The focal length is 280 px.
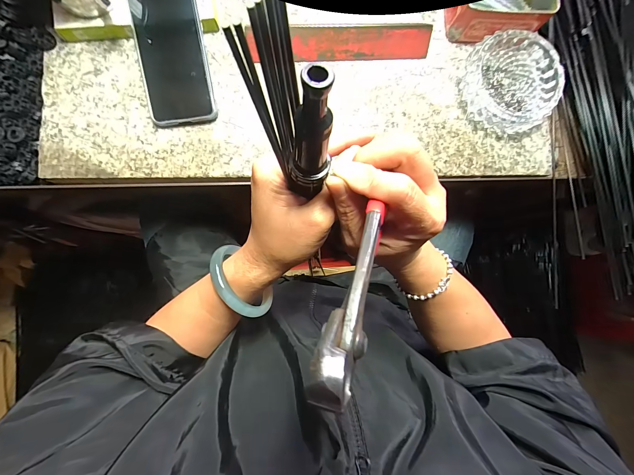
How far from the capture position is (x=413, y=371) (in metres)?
0.257

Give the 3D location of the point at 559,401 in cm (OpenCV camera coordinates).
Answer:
(20.4, 13.8, 23.2)

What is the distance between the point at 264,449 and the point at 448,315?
19.5 cm

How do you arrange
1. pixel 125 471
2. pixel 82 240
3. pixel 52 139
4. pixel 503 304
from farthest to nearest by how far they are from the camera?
1. pixel 503 304
2. pixel 82 240
3. pixel 52 139
4. pixel 125 471

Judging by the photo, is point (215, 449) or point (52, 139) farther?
point (52, 139)

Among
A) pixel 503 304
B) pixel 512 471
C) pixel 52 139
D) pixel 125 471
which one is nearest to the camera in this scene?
pixel 125 471

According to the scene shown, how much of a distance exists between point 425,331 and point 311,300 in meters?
0.162

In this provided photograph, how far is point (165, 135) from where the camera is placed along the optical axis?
12.97 inches

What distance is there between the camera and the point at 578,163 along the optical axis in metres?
0.383

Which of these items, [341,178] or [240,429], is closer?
[341,178]

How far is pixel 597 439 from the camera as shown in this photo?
0.220m

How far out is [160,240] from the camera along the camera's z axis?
456mm

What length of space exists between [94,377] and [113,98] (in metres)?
0.304

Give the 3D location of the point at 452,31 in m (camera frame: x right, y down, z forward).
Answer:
(0.178, -0.270, 0.362)

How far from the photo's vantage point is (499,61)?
0.364 meters

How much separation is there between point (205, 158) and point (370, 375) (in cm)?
30.0

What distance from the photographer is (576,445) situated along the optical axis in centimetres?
20.6

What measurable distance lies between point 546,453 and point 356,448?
144mm

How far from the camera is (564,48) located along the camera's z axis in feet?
1.228

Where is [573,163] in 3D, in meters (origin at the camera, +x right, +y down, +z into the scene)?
(0.359, -0.104, 0.386)

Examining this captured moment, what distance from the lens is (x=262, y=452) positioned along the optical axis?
0.599 feet

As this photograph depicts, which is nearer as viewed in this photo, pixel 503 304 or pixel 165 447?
pixel 165 447

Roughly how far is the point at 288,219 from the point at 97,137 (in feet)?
0.973
